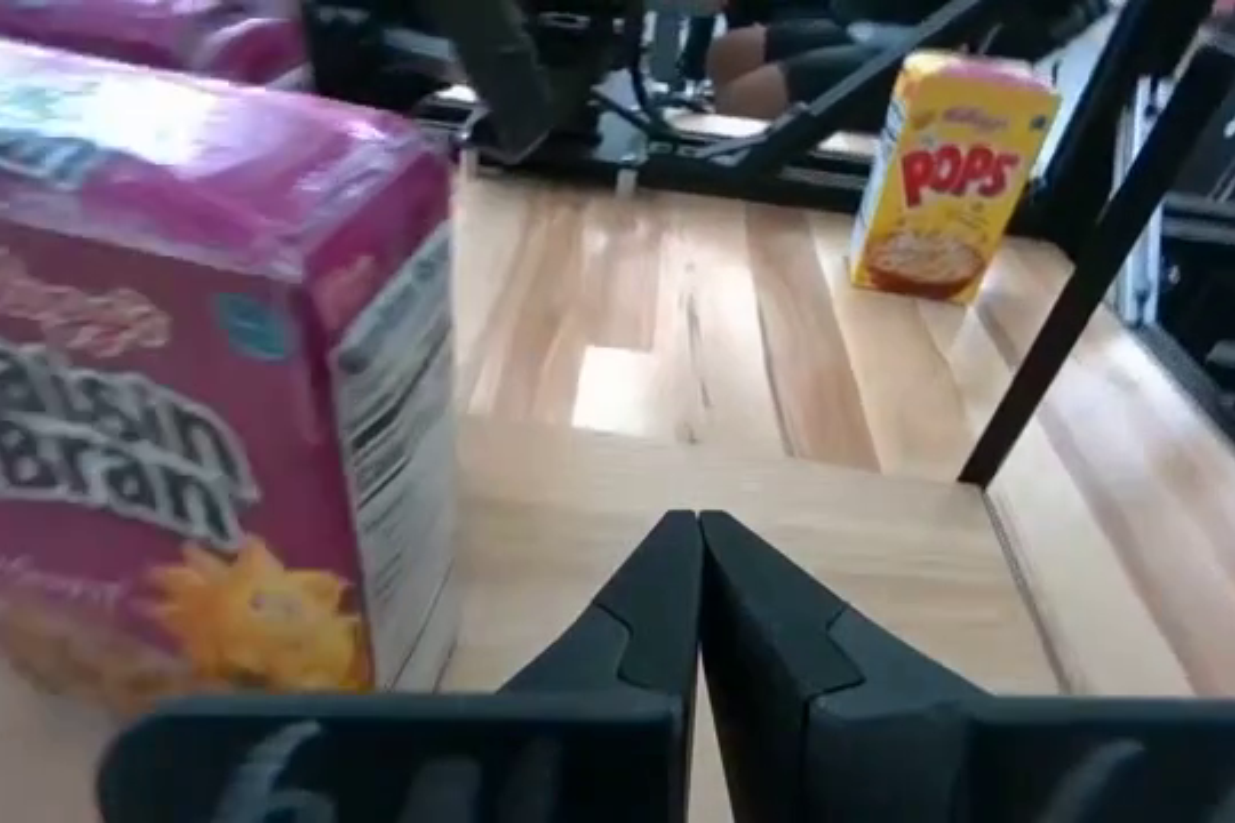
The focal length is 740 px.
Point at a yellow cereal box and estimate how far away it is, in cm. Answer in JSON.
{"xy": [975, 110], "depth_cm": 36.8}
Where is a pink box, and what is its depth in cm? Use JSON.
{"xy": [177, 321], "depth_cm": 8.6}
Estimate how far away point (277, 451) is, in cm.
9.5
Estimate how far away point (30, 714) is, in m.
0.15
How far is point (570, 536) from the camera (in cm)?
20.5
